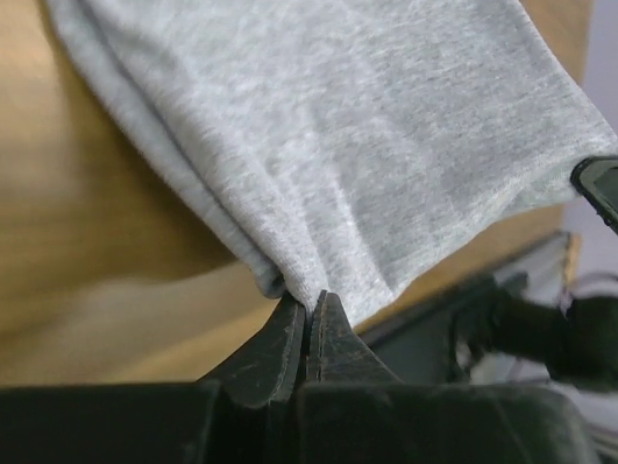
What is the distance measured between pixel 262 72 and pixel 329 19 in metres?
0.049

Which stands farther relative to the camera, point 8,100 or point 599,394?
point 599,394

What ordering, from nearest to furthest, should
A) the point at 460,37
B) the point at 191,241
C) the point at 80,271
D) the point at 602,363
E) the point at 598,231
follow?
the point at 80,271, the point at 191,241, the point at 460,37, the point at 602,363, the point at 598,231

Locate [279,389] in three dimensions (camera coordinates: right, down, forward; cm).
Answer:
(-0.5, 2.5, 7.1)

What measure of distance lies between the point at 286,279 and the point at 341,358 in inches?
2.02

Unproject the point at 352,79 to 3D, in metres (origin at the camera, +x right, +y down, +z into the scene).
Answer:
(0.021, -0.072, 0.217)

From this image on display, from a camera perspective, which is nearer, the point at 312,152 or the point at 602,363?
the point at 312,152

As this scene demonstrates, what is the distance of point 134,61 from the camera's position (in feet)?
0.499

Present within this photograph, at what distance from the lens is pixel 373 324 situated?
298 millimetres

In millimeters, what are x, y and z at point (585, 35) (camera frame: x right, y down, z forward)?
(352, -249, 567)

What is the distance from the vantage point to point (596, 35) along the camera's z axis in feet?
2.042

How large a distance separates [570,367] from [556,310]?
2.27 inches

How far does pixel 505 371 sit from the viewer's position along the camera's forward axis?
0.506 metres

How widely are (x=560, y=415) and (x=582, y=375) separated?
0.421 meters

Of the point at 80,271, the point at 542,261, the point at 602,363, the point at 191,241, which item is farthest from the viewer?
the point at 542,261

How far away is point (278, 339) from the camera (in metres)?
0.099

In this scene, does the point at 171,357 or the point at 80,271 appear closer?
the point at 80,271

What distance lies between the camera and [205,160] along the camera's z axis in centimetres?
14.8

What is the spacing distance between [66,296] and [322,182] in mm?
106

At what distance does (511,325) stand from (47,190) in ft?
1.362

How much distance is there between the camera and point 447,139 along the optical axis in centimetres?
21.7

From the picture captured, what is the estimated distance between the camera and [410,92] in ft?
0.740

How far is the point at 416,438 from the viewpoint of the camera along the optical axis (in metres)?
0.031
